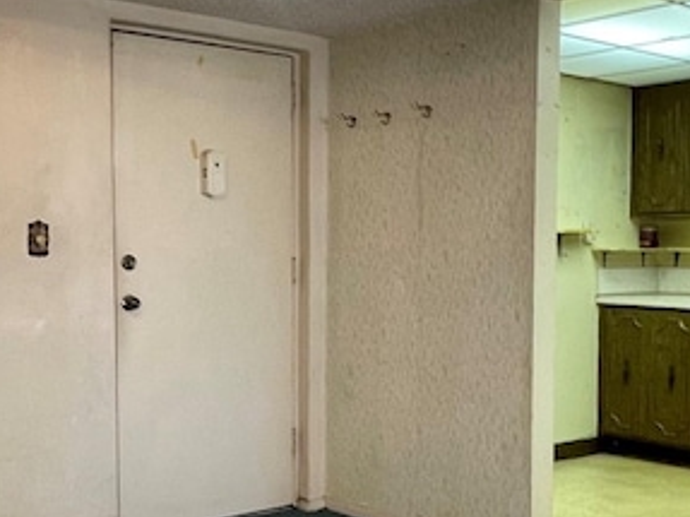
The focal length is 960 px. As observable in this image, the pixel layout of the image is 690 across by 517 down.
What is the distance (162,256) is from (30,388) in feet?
2.69

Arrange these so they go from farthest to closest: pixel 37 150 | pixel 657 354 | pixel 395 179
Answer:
pixel 657 354, pixel 395 179, pixel 37 150

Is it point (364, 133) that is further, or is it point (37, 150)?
point (364, 133)

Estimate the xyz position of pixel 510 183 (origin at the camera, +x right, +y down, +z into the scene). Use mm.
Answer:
(629, -282, 3870)

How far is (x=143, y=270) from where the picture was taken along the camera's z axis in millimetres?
3972

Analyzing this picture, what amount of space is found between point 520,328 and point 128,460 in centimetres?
167

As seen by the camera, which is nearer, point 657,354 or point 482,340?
point 482,340

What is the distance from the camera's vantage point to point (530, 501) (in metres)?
3.75

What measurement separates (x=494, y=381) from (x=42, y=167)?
1962mm

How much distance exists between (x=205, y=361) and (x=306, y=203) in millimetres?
901

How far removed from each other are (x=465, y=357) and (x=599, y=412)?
2.38 meters

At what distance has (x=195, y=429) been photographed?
4.13 m

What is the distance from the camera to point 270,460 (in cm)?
443

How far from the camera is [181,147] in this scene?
4.09 m

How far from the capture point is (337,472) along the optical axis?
4511 millimetres

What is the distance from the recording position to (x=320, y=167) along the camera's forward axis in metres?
4.57

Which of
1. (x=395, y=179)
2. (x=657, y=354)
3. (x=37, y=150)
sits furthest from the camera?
(x=657, y=354)

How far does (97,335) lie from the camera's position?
3761mm

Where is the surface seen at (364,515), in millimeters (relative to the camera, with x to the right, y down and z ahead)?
(84, 1176, 4365)

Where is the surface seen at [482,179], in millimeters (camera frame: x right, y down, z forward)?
(533, -310, 3968)

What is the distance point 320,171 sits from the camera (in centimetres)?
457

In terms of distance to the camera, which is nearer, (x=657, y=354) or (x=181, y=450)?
(x=181, y=450)

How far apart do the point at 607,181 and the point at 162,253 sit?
3.17 m
